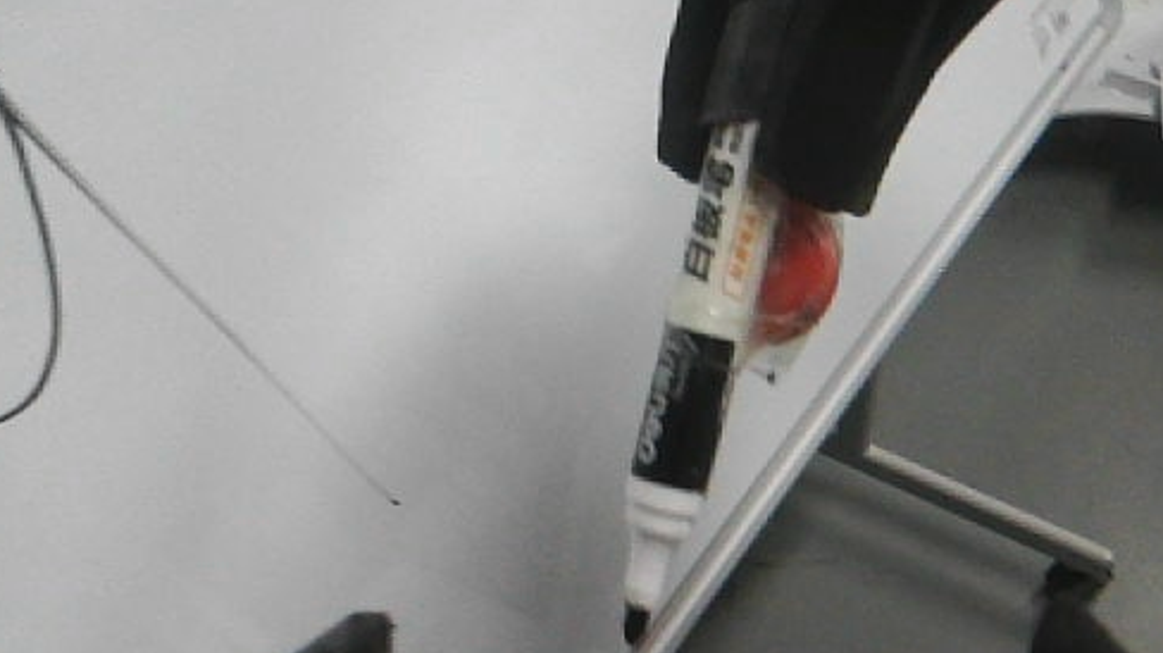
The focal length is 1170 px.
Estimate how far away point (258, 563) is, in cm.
34.7
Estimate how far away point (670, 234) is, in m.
0.452
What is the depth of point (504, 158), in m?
0.398
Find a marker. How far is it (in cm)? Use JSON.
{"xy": [711, 313], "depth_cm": 19.3}
